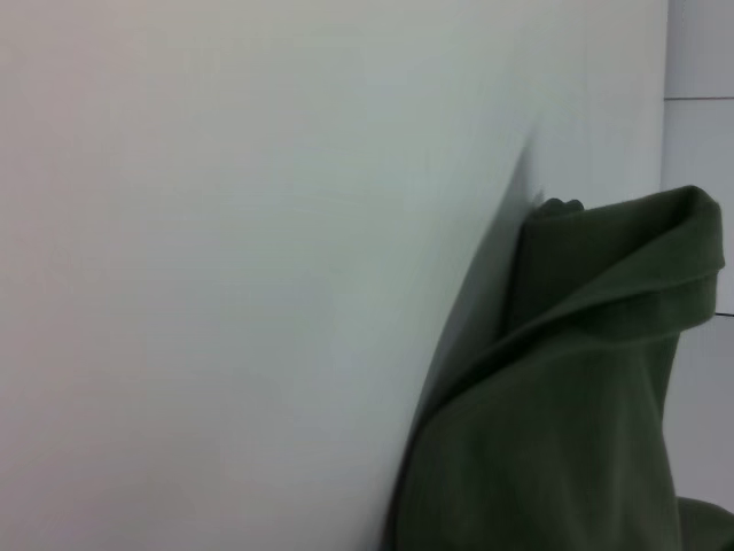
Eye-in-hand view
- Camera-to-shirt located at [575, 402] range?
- 203 mm.
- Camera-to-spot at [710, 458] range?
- 976 mm.
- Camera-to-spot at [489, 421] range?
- 188 mm.
